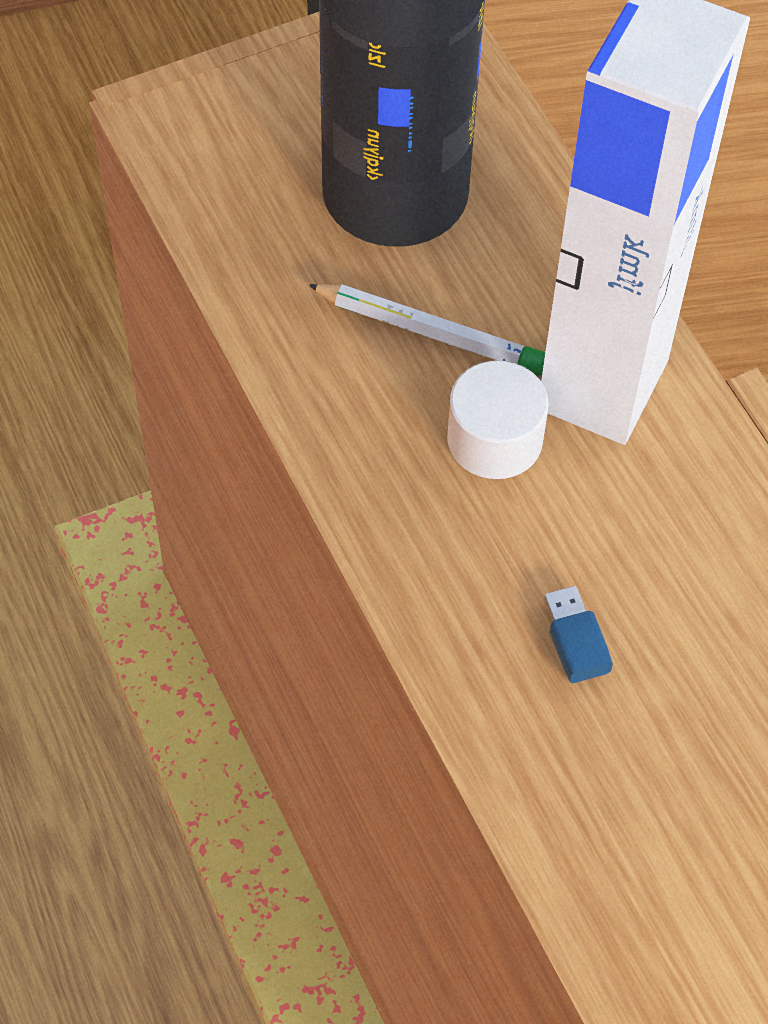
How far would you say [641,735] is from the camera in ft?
2.383

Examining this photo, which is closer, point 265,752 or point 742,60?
point 742,60

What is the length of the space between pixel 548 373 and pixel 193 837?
0.471m

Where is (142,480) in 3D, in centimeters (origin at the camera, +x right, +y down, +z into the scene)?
(-27.3, -3.6, 234.9)

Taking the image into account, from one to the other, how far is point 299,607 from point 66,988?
130.1 cm

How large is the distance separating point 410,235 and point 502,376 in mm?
90

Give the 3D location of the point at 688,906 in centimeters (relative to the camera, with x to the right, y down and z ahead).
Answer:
(10.2, 13.2, 69.5)

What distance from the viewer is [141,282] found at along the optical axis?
3.001 ft

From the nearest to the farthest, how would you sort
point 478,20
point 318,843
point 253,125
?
point 478,20
point 253,125
point 318,843

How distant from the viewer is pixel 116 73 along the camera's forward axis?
104.33 inches

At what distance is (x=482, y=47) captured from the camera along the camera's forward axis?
0.885 metres

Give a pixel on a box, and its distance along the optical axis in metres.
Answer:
[637,205], 0.669 metres

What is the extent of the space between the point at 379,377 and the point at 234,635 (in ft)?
0.967

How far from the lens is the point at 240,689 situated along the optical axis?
1.115 m

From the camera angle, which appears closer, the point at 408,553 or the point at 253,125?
the point at 408,553

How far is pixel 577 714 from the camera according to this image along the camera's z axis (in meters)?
0.730

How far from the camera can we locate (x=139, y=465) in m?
2.359

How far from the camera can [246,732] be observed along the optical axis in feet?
3.802

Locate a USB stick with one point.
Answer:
(577, 636)
